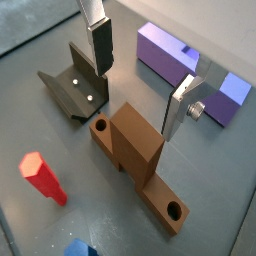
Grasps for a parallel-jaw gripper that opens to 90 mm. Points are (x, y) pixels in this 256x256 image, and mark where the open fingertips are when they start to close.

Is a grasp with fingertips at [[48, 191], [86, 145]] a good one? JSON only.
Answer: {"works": false, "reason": "finger_hits_object"}

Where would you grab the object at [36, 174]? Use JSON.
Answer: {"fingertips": [[27, 198], [57, 159]]}

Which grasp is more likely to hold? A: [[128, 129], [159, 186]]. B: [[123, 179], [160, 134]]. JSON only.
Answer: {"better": "B", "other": "finger_hits_object"}

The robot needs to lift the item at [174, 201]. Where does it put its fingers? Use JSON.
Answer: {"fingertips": [[112, 173], [157, 126]]}

